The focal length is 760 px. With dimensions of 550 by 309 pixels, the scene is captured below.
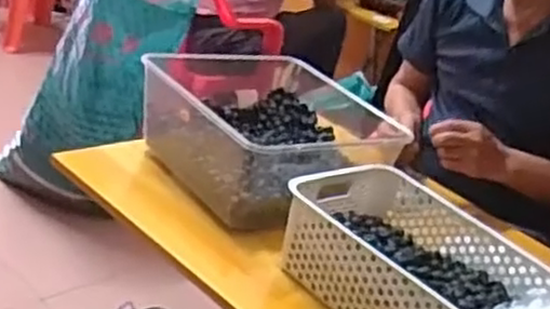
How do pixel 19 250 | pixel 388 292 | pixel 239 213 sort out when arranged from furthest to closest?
pixel 19 250
pixel 239 213
pixel 388 292

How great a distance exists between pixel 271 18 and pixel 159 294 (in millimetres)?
886

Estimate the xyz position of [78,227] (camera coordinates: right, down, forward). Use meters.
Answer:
(-0.476, 0.177, 1.830)

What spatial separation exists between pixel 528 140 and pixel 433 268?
0.596 metres

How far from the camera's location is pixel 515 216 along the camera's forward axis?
142.5 centimetres

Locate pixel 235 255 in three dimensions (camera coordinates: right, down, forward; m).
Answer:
(-0.053, 0.133, 1.006)

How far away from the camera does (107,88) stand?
5.522 feet

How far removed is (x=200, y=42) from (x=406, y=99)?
0.773 m

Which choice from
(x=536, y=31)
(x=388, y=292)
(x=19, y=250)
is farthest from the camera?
(x=19, y=250)

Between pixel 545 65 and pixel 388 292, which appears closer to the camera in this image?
pixel 388 292

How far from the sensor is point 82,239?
177.0 centimetres

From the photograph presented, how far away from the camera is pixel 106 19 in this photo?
163.6 centimetres

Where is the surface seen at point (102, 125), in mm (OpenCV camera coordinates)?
(-390, -64, 1710)

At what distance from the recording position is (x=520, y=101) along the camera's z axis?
1.429 meters

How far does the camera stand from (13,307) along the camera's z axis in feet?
4.862

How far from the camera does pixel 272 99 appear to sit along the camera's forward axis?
1258 mm

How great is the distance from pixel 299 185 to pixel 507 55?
63.6 cm

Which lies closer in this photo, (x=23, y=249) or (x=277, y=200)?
(x=277, y=200)

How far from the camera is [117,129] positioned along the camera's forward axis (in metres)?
1.714

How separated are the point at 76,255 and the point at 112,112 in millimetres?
331

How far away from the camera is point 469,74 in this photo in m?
1.437

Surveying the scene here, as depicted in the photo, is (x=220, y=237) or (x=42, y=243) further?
(x=42, y=243)

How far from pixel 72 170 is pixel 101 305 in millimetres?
571
